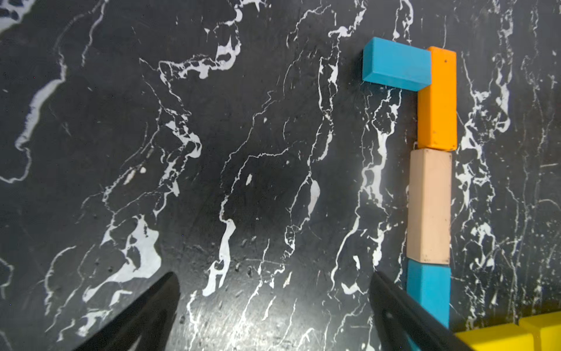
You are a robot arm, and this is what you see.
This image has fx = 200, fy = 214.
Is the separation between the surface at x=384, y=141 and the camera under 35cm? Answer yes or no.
yes

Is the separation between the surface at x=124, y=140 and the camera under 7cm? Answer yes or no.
no

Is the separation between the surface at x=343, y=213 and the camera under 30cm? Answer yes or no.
yes

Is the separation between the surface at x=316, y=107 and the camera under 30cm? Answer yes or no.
yes

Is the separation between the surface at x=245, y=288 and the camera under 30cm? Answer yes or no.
yes

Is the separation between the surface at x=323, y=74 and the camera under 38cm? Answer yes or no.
yes

